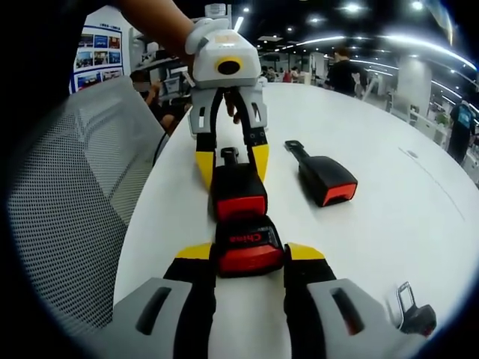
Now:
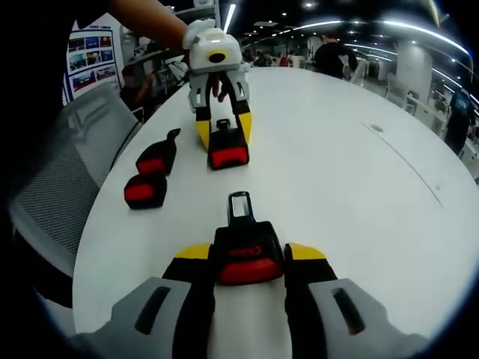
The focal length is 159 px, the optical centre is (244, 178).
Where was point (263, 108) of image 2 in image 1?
[318, 130]
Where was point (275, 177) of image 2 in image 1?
[371, 211]
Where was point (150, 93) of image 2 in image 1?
[156, 102]
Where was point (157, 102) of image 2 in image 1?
[163, 113]
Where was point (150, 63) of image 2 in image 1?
[156, 72]
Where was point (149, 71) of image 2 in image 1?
[156, 79]
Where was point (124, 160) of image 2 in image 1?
[161, 182]
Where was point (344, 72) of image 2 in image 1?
[356, 90]
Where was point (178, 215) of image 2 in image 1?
hidden
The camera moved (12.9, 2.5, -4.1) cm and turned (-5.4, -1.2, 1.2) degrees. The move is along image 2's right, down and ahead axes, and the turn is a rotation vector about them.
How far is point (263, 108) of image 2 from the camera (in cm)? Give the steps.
Same point in image 1: (318, 130)
Lens distortion: too large to triangulate
Depth by eye ≈ 35.5 cm
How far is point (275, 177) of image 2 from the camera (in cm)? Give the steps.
Same point in image 1: (371, 211)
Lens distortion: too large to triangulate
Depth by eye ≈ 19.3 cm
